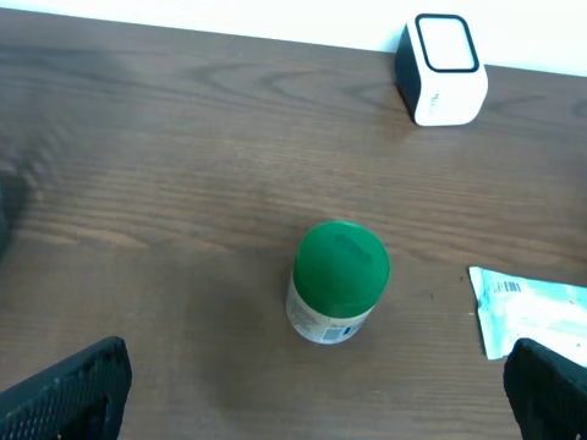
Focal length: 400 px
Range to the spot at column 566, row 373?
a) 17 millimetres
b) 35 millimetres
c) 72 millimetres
c)
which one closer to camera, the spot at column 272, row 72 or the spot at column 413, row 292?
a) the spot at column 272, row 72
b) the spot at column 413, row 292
b)
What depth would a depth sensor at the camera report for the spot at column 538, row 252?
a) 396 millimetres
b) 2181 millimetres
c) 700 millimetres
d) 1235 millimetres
a)
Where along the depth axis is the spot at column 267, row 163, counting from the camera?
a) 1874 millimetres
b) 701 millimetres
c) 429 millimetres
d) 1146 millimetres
c)
